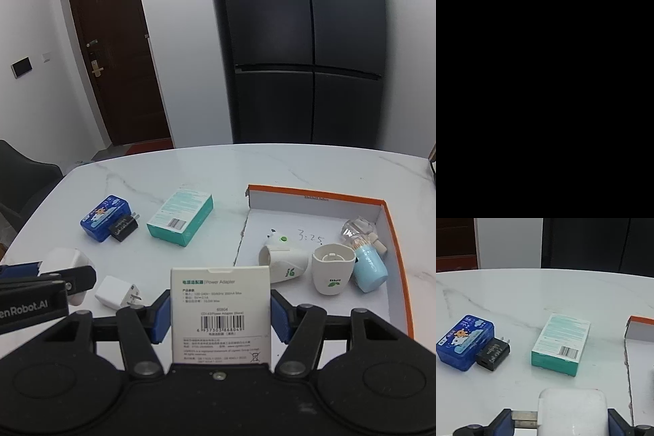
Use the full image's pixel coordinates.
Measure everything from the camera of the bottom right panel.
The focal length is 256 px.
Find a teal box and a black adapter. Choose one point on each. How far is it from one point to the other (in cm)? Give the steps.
Teal box: at (561, 345), depth ≈ 37.5 cm
Black adapter: at (492, 356), depth ≈ 36.3 cm
Difference across the image ≈ 10.0 cm
Depth difference = 37.5 − 36.3 = 1.2 cm
Straight-line distance = √(difference across the image² + depth difference²) = √(10.0² + 1.2²) = 10.1 cm
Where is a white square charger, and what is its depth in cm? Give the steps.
Location: (572, 424)
Edges: (537, 424), (608, 425)
Size in pixels = √((608 − 537)² + (425 − 424)²) = 71 px
Actual size ≈ 3.8 cm
Distance = focal length × actual size / size in pixels = 256 × 3.8 / 71 = 13.7 cm
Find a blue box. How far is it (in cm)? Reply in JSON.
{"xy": [465, 342], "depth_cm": 36.3}
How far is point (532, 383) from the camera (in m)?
0.363
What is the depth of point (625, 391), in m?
0.364
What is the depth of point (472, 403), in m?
0.330
